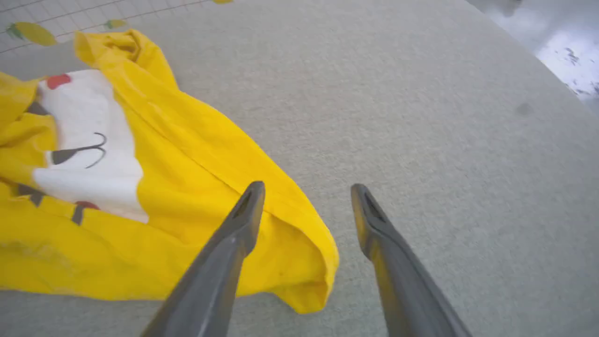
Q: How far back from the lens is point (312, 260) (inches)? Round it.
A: 6
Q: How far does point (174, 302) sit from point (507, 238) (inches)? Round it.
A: 8
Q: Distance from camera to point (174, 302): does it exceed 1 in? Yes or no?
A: yes
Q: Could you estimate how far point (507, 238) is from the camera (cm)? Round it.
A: 16
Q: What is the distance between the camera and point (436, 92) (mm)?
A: 222
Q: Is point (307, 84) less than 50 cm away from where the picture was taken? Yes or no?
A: yes
